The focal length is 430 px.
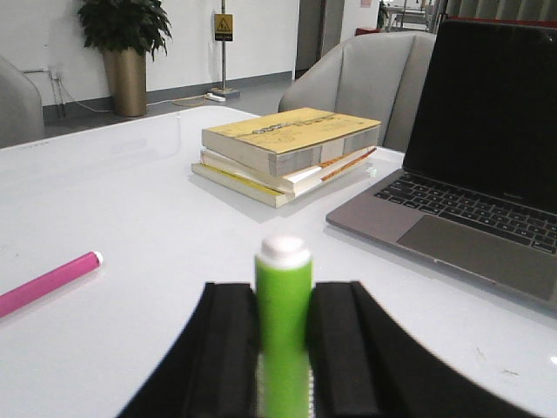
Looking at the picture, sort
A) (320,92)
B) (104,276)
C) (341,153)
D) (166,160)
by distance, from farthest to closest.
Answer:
(320,92) > (166,160) > (341,153) > (104,276)

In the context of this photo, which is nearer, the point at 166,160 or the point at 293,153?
the point at 293,153

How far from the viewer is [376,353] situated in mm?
86

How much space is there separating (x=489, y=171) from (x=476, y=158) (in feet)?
0.075

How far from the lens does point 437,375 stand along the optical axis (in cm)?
7.7

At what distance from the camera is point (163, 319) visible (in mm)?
330

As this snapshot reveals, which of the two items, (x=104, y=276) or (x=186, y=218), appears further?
(x=186, y=218)

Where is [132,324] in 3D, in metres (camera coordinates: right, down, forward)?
(-0.107, 0.094, 0.324)

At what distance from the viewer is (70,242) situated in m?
0.420

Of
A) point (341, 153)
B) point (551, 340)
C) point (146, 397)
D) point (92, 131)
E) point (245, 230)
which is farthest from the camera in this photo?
point (92, 131)

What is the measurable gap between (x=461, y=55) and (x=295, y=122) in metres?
0.228

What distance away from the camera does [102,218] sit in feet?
1.528

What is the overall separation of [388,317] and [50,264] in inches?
14.52

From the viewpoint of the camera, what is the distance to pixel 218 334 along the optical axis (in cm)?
9.2

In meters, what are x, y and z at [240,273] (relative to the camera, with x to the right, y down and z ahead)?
(-0.032, 0.068, 0.387)

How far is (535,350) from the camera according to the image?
320 mm

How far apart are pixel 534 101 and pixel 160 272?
460 millimetres

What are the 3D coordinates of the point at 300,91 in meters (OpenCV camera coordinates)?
(0.057, -0.248, 0.987)

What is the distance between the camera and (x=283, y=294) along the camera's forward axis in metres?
0.106

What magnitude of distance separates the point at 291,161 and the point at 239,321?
1.338 ft

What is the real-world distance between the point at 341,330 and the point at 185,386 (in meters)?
0.036

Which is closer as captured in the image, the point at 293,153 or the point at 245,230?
the point at 245,230

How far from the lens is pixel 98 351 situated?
29.9 centimetres
